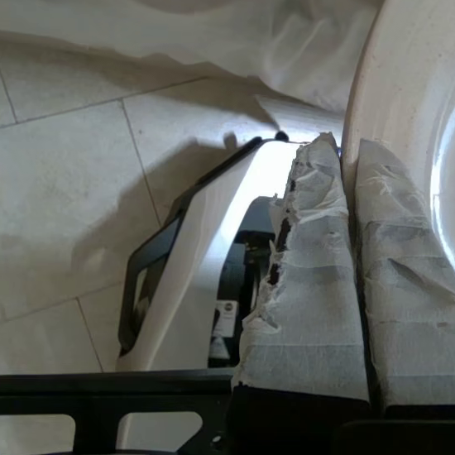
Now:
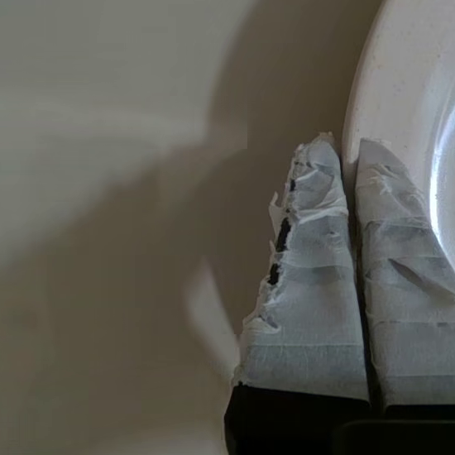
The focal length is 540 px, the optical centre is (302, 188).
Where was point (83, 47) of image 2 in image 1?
out of view
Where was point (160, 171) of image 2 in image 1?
out of view
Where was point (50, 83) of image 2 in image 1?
out of view
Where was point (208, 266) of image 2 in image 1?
out of view
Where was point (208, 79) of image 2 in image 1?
out of view
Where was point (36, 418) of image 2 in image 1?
out of view
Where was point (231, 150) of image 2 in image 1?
out of view
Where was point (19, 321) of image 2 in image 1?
out of view
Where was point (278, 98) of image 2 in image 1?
out of view
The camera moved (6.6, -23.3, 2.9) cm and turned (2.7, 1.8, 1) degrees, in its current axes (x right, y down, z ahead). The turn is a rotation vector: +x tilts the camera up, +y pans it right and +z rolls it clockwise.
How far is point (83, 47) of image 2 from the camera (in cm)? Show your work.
In image 1: out of view, so can't triangulate
Depth ≈ 13.7 cm
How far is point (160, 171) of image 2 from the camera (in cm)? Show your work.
In image 1: out of view, so can't triangulate
Depth ≈ 14.5 cm
